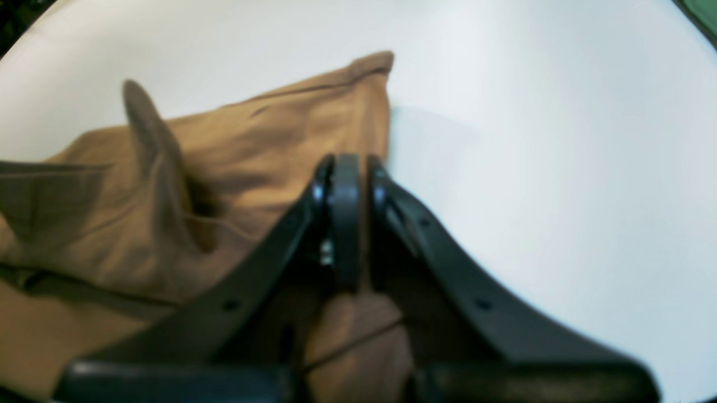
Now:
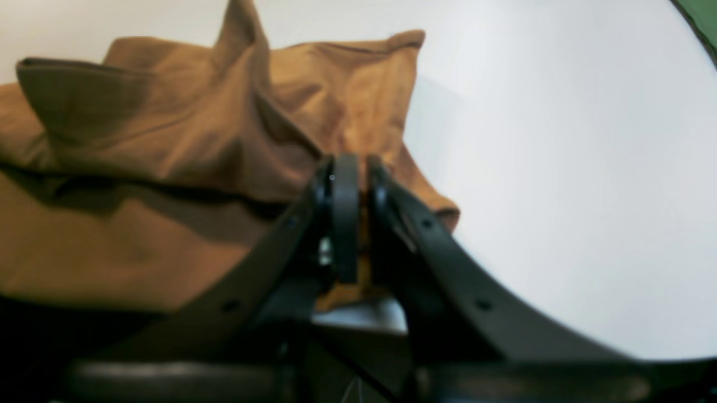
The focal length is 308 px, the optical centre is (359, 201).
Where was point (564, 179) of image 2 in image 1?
[501, 187]
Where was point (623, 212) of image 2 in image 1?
[576, 214]
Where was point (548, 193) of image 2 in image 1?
[482, 207]
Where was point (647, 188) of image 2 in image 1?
[607, 179]
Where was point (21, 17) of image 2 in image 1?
[21, 129]
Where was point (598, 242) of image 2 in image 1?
[546, 257]
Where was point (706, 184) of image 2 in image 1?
[686, 160]
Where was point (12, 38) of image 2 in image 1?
[12, 149]
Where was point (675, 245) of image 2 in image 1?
[650, 246]
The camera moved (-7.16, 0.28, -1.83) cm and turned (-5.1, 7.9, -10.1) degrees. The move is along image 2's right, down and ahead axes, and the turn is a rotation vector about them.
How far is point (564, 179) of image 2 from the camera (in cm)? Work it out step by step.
In image 1: (501, 187)
Lens distortion: small
Corrected for the turn = (501, 187) rotated by (5.1, -7.9, 10.1) degrees = (456, 181)
Parallax in x = 456 - 564 = -108 px
Pixels from centre = 456 - 359 = 97 px
Depth = (focal length * move right - pixels from centre * move ahead) / parallax = (308 * (-7.16) - 97 * (-1.83)) / (-108) = (-2205.28 - (-177.51)) / (-108) = -2027.77 / (-108) = 18.8 cm
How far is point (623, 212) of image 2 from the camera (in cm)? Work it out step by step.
In image 1: (576, 214)
Lens distortion: small
Corrected for the turn = (576, 214) rotated by (5.1, -7.9, 10.1) degrees = (514, 218)
Parallax in x = 514 - 623 = -109 px
Pixels from centre = 514 - 359 = 155 px
Depth = (focal length * move right - pixels from centre * move ahead) / parallax = (308 * (-7.16) - 155 * (-1.83)) / (-109) = (-2205.28 - (-283.65)) / (-109) = -1921.63 / (-109) = 17.6 cm
